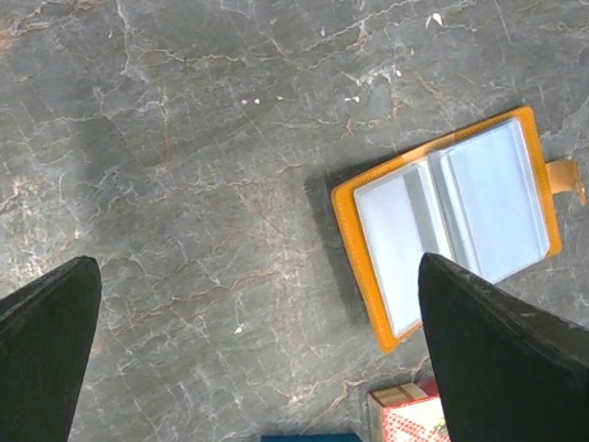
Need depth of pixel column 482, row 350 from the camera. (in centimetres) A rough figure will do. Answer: About 11 cm.
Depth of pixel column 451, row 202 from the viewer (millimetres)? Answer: Roughly 345 mm.
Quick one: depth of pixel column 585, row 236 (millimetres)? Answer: It's 397 mm away.
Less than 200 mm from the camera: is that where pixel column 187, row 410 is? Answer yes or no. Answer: No
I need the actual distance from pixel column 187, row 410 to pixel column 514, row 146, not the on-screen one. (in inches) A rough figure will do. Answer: Roughly 10 in in a straight line.
